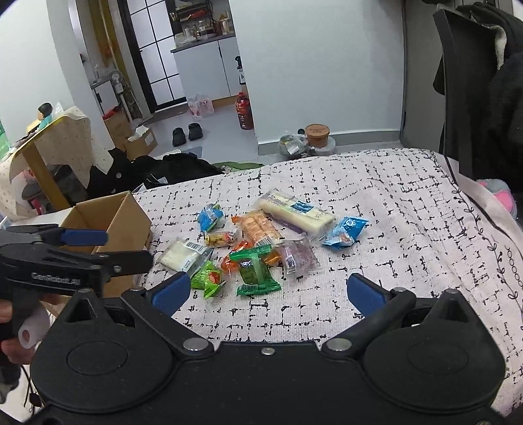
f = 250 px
What's the biggest dimension of the blue packet seen at (x=342, y=236)? Round it.
Answer:
0.05 meters
Tell me the distance from the camera to the cardboard box seen at (x=142, y=142). Round it.
Answer:
1.74 meters
